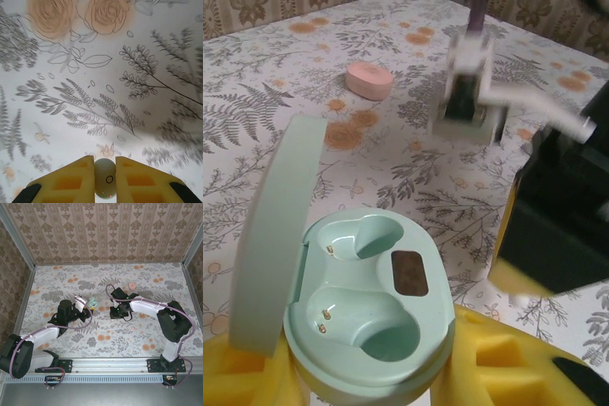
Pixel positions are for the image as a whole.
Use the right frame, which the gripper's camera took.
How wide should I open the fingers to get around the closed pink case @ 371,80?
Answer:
~5.6 centimeters.
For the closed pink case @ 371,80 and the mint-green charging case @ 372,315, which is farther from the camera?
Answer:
The closed pink case.
